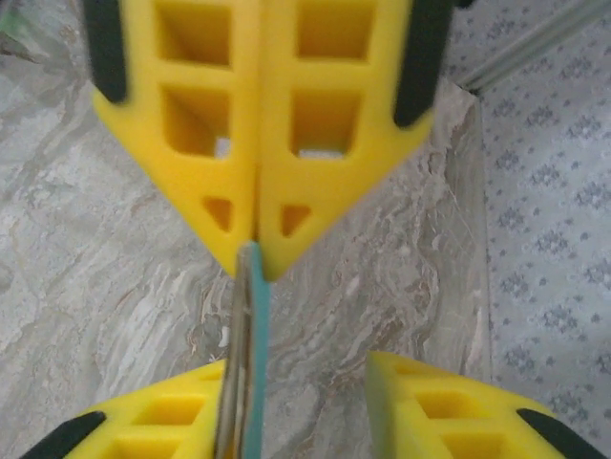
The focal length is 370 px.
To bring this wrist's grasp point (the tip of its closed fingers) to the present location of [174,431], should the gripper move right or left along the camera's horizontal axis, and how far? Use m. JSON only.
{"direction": "left", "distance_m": 0.022}

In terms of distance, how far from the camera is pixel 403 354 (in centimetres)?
51.1

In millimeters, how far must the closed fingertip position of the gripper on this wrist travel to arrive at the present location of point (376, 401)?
17

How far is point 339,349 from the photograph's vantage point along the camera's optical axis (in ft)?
1.531

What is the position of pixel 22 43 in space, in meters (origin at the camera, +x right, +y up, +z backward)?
(-0.292, 0.191, -0.380)

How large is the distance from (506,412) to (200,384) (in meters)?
0.057

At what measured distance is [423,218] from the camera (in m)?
0.593

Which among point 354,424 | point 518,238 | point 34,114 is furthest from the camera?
point 518,238

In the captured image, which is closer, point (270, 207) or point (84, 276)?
point (270, 207)

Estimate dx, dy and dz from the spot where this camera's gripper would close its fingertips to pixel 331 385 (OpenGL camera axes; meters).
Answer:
(0.029, -0.153, -0.356)

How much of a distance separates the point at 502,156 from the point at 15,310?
753mm

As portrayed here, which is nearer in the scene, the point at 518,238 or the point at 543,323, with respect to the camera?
the point at 543,323

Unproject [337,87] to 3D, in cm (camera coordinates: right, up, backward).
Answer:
(0.4, 2.0, -5.3)

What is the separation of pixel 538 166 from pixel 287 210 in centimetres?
69.4

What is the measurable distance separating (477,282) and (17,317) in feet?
2.014

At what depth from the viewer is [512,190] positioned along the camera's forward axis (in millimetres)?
657

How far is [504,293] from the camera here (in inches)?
24.39

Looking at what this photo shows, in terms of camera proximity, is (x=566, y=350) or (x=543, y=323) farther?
(x=543, y=323)

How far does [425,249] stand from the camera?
57.9 cm

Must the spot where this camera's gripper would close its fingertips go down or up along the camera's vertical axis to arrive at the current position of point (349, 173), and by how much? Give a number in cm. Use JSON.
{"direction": "up", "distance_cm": 4.4}

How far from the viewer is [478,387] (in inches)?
2.81

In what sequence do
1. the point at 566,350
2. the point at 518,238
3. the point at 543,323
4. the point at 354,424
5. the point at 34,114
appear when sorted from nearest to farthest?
the point at 34,114 < the point at 354,424 < the point at 566,350 < the point at 543,323 < the point at 518,238

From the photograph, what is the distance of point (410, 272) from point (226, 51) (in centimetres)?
52.8

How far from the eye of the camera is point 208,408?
0.217 ft

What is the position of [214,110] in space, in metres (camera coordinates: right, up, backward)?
(-0.016, 0.020, -0.063)

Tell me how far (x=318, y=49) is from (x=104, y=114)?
0.035 meters

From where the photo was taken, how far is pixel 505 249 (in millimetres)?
639
